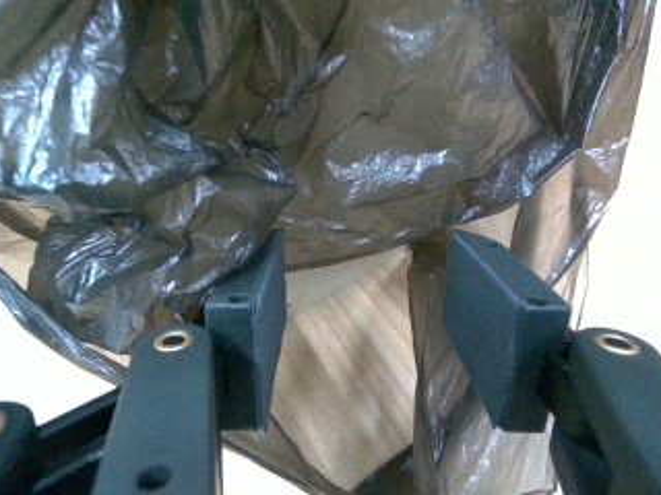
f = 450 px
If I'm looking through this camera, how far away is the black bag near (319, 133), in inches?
The depth is 3.3 in.
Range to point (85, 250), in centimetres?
Roughly 7.0 cm.
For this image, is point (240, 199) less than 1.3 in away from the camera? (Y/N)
N
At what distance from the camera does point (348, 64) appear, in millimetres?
Roughly 77 mm.
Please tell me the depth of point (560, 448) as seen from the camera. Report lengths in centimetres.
About 6.9 cm.
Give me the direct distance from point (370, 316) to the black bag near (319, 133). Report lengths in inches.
Around 4.0 in.
